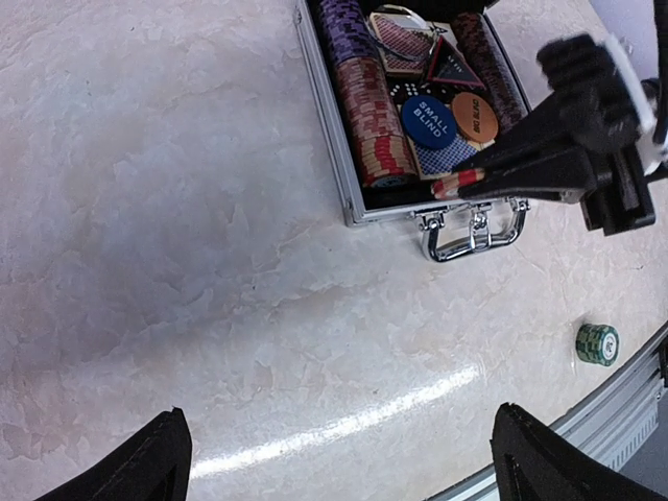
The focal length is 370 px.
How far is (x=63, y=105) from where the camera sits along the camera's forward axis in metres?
0.22

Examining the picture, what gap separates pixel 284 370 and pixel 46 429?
185 mm

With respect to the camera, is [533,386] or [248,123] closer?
[248,123]

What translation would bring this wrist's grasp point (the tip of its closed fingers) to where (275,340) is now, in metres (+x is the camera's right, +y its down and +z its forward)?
(-0.041, 0.009, 0.146)

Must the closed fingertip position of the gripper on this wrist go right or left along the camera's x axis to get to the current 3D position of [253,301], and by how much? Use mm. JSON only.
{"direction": "left", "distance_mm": 56}

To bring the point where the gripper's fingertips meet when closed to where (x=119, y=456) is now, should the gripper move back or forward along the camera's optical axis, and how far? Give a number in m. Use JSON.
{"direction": "back", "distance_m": 0.029}

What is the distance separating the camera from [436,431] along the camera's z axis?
0.848ft

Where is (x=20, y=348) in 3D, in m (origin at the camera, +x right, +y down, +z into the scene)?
(-0.223, 0.069, 0.188)

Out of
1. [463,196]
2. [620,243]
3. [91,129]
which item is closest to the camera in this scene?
[463,196]

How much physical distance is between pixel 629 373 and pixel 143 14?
64.8cm

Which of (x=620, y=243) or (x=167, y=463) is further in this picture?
(x=620, y=243)

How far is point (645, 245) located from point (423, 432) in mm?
403

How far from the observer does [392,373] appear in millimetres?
258

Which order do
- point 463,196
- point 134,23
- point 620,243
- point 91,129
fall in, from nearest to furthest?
point 463,196 → point 91,129 → point 134,23 → point 620,243

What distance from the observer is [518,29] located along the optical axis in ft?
1.24

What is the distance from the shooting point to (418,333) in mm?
268

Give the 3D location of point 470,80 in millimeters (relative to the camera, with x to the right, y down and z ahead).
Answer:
(118, -148, 283)

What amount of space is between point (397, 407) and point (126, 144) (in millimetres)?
278

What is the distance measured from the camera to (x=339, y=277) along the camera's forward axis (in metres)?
0.26

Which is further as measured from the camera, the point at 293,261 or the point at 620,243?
the point at 620,243

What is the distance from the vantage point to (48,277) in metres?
0.20

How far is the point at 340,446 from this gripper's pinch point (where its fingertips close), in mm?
169

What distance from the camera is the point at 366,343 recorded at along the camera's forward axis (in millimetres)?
256

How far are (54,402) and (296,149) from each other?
0.26m

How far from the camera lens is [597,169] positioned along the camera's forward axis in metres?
0.14

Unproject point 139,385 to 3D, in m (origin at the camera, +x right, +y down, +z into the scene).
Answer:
(-0.130, 0.089, 0.210)

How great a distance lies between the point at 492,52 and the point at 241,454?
1.287ft
